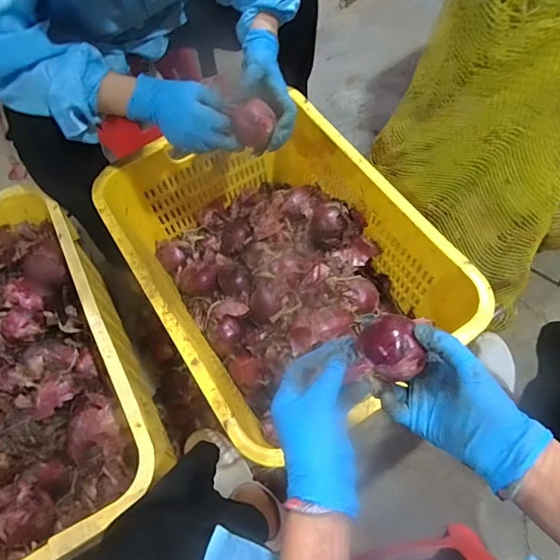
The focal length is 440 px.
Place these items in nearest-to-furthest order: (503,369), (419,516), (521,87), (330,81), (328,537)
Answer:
(328,537)
(521,87)
(419,516)
(503,369)
(330,81)

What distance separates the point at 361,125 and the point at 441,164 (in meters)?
0.53

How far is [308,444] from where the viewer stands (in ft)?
1.18

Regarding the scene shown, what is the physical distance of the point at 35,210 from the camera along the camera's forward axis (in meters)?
0.85

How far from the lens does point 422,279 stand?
0.78 metres

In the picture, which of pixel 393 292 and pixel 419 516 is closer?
pixel 419 516

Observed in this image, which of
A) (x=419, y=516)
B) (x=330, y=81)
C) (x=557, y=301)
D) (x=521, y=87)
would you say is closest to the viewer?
(x=521, y=87)

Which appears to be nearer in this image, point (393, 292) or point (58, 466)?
point (58, 466)

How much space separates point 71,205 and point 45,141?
15.0 centimetres

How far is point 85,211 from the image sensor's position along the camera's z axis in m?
0.82

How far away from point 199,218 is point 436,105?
54.1 cm

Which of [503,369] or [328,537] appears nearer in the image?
[328,537]

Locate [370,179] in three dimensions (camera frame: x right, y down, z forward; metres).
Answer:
(0.154, -0.171, 0.756)

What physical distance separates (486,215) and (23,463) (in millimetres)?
824

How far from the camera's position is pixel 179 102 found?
59.9cm

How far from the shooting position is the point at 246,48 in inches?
26.52

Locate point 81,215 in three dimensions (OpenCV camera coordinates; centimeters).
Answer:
(-36.8, -11.9, 82.4)

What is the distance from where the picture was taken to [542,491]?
0.34 m

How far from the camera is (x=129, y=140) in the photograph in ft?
3.52

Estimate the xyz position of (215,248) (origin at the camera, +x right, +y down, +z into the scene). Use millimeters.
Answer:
(-144, -70, 995)

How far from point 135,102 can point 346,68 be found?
90.9cm

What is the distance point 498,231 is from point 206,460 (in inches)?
23.38

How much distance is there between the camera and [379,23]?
139.7cm
